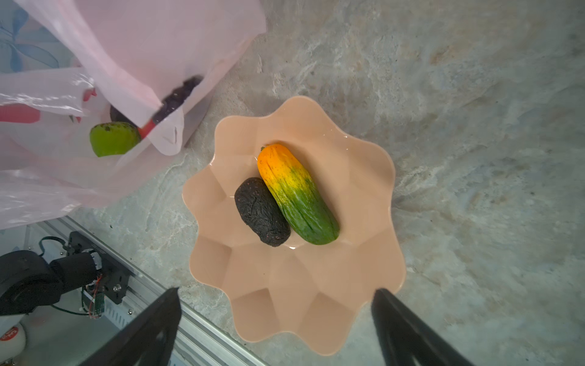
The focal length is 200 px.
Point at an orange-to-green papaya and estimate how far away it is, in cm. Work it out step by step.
Location: (287, 178)
Endpoints: (268, 146), (325, 243)
Size in pixels = √((325 - 268)² + (243 - 146)²) = 113 px
Actual size ≈ 12.4 cm
Depth = focal length × actual size / size in pixels = 200 × 12.4 / 113 = 21.9 cm
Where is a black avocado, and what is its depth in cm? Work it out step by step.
Location: (259, 210)
Endpoints: (242, 183), (279, 244)
Size in pixels = √((279 - 242)² + (244 - 183)²) = 71 px
Actual size ≈ 8.2 cm
Depth = focal length × actual size / size in pixels = 200 × 8.2 / 71 = 23.1 cm
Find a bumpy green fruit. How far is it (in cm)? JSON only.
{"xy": [114, 138], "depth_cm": 30.5}
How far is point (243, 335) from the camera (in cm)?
23.3
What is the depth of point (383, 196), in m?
0.191
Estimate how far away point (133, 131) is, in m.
0.325
